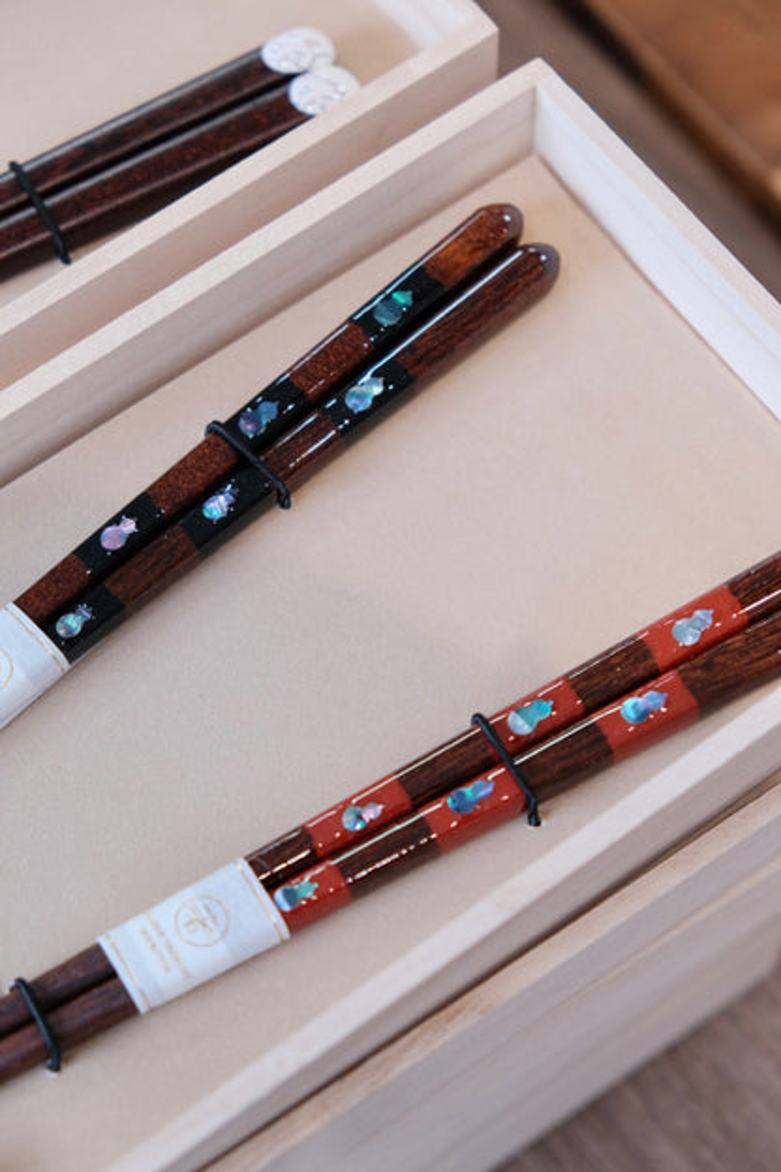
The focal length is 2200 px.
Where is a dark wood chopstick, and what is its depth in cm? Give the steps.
Position in the image: (308, 444)
Edge pixels: (53, 643), (552, 248)
Span in pixels = sqrt((552 - 53)^2 + (643 - 248)^2) = 636 px
True span: about 9.8 cm
Distance from the camera = focal length * true span / span in pixels = 2200 * 9.8 / 636 = 33.9 cm
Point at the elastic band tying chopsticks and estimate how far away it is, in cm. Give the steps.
Position in the image: (509, 767)
Edge pixels: (477, 712), (541, 823)
Span in pixels = sqrt((541 - 477)^2 + (823 - 712)^2) = 128 px
True span: about 1.8 cm
Distance from the camera = focal length * true span / span in pixels = 2200 * 1.8 / 128 = 30.9 cm
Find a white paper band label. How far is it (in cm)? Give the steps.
Position in the image: (194, 936)
Edge pixels: (119, 975), (269, 896)
Span in pixels = sqrt((269 - 119)^2 + (975 - 896)^2) = 170 px
True span: about 2.4 cm
Distance from the camera = focal length * true span / span in pixels = 2200 * 2.4 / 170 = 31.1 cm
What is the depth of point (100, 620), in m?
0.33
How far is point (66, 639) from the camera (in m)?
0.33
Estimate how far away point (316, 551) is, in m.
0.34
